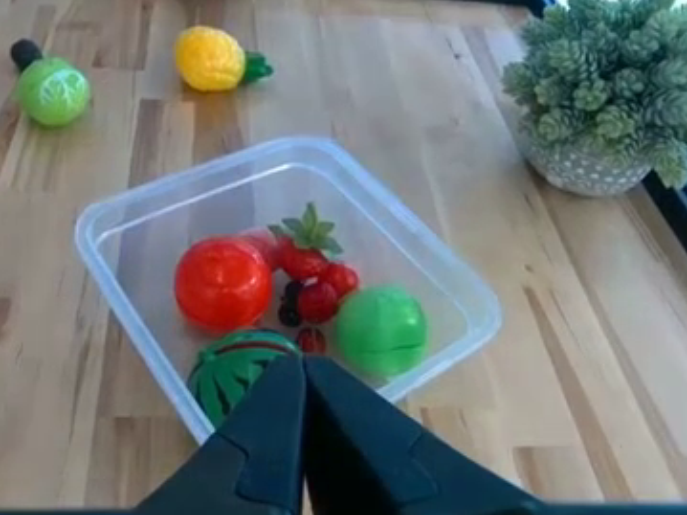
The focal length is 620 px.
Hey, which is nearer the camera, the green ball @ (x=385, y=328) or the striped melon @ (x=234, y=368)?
The striped melon is closest.

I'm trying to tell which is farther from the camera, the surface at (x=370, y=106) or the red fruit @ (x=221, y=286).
I think the surface at (x=370, y=106).

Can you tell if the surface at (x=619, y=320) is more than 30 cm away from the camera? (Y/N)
Y

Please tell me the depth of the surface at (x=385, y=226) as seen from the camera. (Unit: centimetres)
38.5 cm.

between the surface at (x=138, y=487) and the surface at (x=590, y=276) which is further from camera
The surface at (x=590, y=276) lies farther out.

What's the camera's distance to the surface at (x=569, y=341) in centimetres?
Maybe 43.9 cm.

